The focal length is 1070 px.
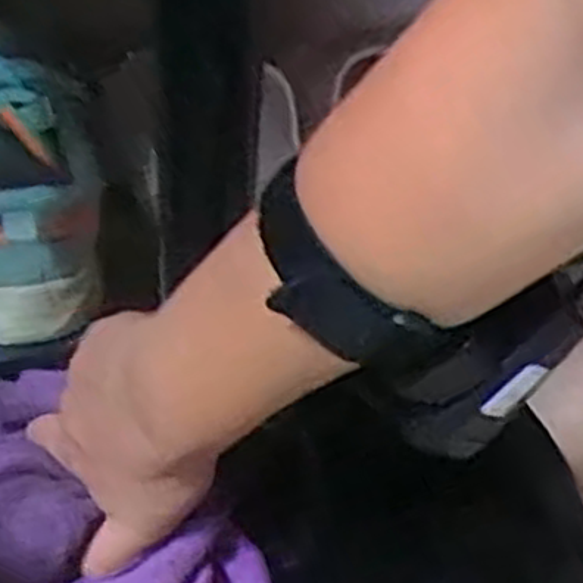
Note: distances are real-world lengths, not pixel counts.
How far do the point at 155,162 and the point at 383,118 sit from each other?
325 mm

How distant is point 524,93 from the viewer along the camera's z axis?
25.3cm

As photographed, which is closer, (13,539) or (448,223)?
(448,223)

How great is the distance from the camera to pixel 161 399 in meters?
0.373

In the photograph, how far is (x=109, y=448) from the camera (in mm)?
412

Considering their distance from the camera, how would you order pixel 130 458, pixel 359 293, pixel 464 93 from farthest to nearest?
pixel 130 458
pixel 359 293
pixel 464 93

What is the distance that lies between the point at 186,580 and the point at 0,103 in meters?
0.260

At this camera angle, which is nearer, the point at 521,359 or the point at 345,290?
the point at 345,290

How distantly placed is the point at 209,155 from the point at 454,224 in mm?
341

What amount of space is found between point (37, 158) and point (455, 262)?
0.347 metres

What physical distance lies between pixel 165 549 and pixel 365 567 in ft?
0.409

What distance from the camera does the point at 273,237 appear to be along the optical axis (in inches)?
12.45

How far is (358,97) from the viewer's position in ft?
0.980

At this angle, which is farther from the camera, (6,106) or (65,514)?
(6,106)

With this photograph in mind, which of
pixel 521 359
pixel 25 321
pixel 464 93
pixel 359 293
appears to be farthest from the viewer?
pixel 25 321

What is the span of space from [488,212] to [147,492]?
0.198 meters

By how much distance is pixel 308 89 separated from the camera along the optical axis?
579 millimetres

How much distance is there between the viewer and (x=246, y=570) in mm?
458

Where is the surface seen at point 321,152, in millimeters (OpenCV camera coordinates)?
(8, -38, 301)

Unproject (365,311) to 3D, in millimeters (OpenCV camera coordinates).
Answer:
(21, 6, 301)

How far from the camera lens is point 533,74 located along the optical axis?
0.250m

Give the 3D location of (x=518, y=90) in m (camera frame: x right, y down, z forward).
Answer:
(0.052, -0.046, 0.254)

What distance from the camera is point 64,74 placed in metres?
0.587
